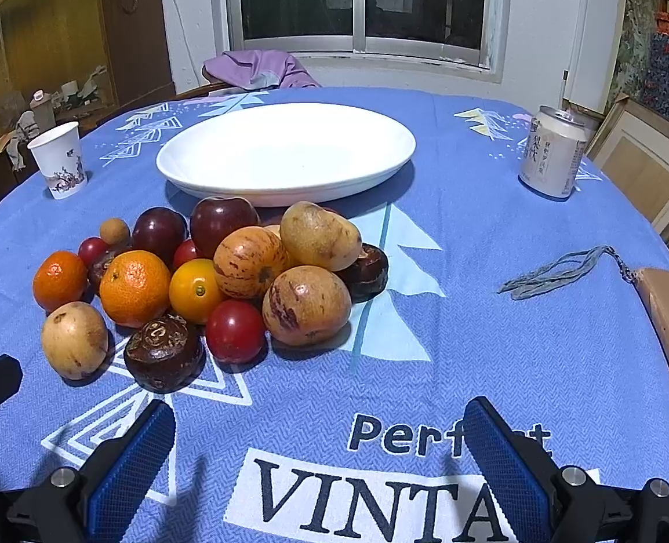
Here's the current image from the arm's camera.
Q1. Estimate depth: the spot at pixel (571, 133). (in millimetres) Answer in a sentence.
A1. Looking through the camera, the spot at pixel (571, 133) is about 281 millimetres away.

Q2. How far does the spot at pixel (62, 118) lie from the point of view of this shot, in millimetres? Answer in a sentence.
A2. The spot at pixel (62, 118) has a depth from the camera of 1046 millimetres.

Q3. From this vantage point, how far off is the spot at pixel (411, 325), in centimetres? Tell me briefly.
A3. The depth of the spot at pixel (411, 325) is 19.8 centimetres.

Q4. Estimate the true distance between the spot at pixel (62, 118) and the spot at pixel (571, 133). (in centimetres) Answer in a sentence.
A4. The actual distance between the spot at pixel (62, 118) and the spot at pixel (571, 133) is close to 162.1 centimetres.

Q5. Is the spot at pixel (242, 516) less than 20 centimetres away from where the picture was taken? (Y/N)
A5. Y

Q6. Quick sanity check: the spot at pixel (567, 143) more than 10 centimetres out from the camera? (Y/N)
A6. Y

